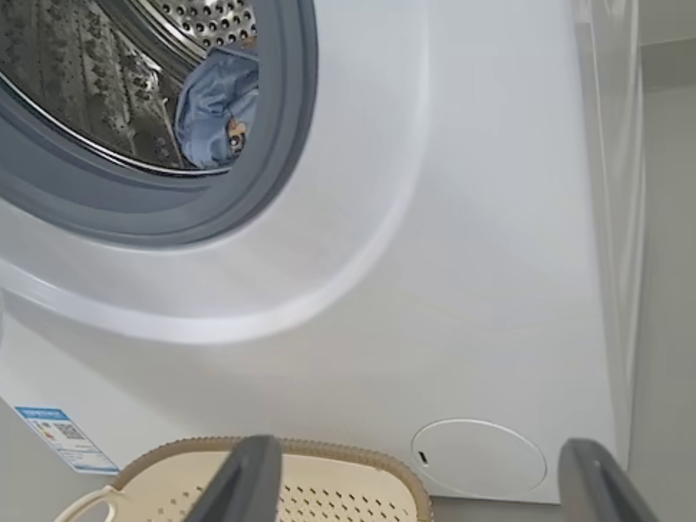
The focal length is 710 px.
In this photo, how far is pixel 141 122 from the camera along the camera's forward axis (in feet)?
1.957

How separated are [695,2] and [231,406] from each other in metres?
0.860

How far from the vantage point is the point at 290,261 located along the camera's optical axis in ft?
1.553

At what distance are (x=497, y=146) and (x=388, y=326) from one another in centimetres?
15.2

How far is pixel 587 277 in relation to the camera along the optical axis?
0.384 meters

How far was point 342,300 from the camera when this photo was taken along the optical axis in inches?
17.96

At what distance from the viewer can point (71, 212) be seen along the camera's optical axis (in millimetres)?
517

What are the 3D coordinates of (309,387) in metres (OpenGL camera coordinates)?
(-0.030, -0.096, -0.527)

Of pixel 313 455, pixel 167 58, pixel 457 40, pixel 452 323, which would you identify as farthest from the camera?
pixel 167 58

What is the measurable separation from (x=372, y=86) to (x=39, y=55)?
34.8 centimetres

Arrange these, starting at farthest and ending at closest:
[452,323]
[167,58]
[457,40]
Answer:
[167,58] → [452,323] → [457,40]

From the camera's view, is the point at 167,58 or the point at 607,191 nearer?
the point at 607,191

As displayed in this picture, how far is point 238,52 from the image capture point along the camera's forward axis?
1.893 feet

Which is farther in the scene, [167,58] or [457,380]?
[167,58]

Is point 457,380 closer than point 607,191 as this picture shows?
No

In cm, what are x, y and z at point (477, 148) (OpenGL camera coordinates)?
(6.4, 5.6, -35.9)

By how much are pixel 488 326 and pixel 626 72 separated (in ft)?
0.715

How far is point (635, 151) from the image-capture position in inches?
23.27

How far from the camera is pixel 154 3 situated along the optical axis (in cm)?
66.9

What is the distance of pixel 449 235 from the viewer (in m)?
0.397

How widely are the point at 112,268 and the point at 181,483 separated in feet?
0.608

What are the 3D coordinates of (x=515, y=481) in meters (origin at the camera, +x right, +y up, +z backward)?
(0.128, -0.170, -0.522)

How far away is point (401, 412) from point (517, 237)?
0.617ft
